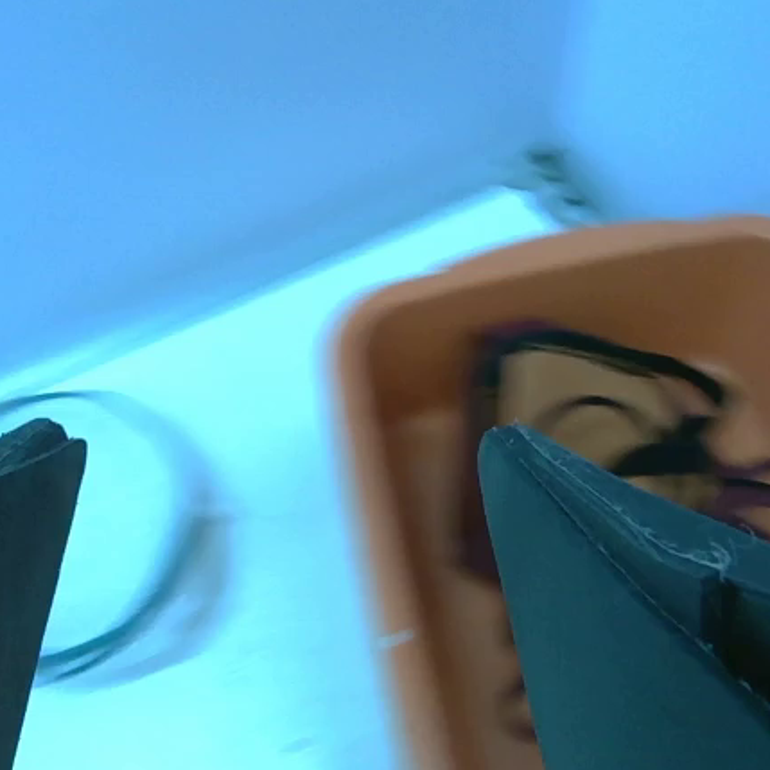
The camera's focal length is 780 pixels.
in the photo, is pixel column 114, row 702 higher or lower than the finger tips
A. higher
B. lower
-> B.
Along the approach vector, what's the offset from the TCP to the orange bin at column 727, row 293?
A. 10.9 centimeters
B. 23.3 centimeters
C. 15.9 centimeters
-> B.
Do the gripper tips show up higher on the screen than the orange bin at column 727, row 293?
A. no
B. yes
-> A.
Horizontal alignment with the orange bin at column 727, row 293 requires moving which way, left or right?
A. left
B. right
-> B.
